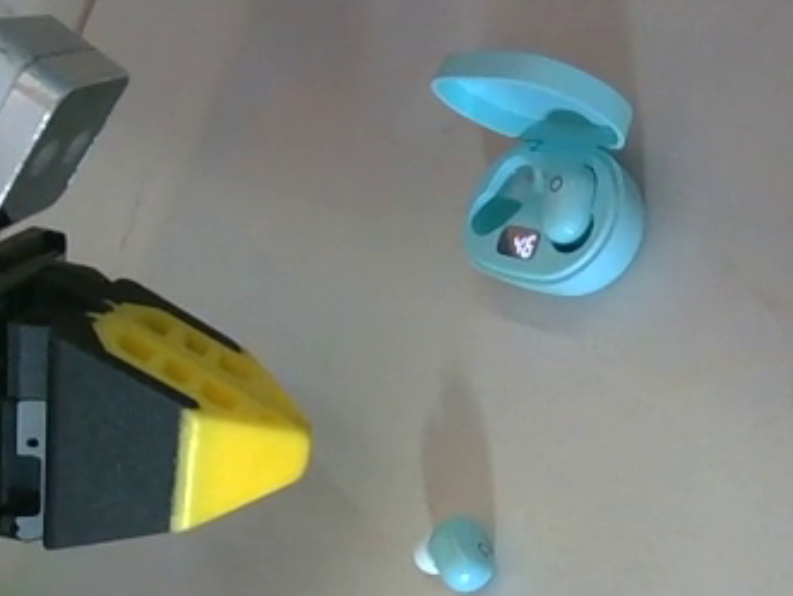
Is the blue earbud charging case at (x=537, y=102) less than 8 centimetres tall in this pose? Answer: Yes
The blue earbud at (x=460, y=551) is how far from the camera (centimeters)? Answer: ~25.2 centimetres
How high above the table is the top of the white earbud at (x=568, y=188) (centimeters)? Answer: ~2.5 centimetres
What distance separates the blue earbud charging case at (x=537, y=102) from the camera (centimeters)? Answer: ~25.2 centimetres
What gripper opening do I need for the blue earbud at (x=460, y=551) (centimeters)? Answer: ~2.0 centimetres
